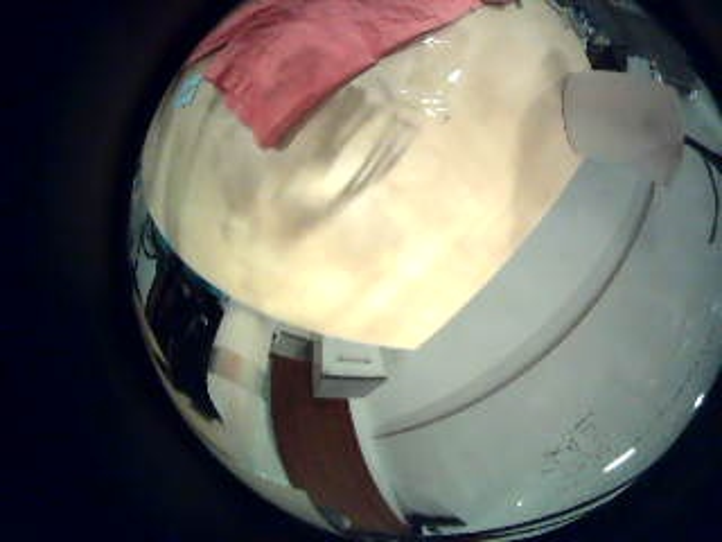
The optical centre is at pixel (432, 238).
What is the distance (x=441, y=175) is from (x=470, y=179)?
0.133ft

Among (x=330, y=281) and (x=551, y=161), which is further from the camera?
(x=551, y=161)

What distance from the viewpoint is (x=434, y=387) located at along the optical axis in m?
0.702

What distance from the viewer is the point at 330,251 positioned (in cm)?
17.6

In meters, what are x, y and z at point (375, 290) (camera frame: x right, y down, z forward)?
(-0.081, 0.073, 0.227)

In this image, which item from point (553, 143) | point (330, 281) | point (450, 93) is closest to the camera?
point (450, 93)

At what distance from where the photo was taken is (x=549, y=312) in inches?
21.73

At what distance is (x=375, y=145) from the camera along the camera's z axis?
0.471 feet

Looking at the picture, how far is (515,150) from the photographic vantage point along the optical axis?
20.1cm

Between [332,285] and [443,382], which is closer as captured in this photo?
[332,285]

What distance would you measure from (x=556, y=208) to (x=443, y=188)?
778 millimetres

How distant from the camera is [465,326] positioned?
77.0 centimetres

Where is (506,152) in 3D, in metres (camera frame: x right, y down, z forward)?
(0.097, -0.114, 0.198)

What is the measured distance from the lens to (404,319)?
0.285m

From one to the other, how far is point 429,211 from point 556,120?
0.260 m

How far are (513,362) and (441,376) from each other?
1.266 ft

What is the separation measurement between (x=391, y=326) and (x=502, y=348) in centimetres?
58.2

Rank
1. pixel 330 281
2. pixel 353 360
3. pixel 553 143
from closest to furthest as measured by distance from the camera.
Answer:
1. pixel 330 281
2. pixel 553 143
3. pixel 353 360

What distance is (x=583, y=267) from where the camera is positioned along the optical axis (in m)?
0.527

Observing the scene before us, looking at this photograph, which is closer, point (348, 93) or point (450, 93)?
point (348, 93)

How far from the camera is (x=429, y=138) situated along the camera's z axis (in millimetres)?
159

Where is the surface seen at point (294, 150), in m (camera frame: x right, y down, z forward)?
(-0.126, -0.081, 0.115)

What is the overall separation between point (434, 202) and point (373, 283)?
0.444 ft
